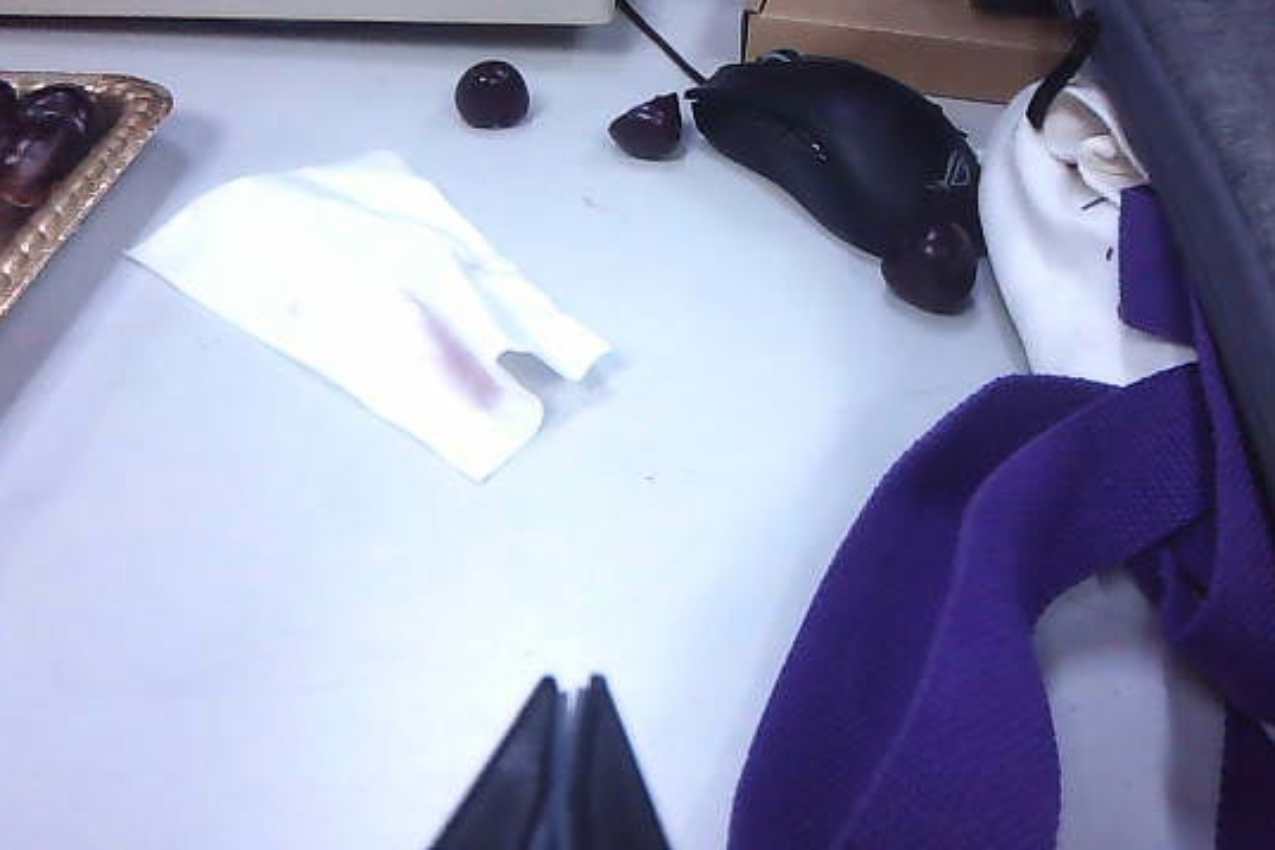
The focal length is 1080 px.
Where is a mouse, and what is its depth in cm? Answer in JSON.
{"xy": [851, 138], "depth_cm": 36.8}
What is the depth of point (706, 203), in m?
0.388
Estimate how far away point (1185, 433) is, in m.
0.234
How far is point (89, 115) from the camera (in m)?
0.373
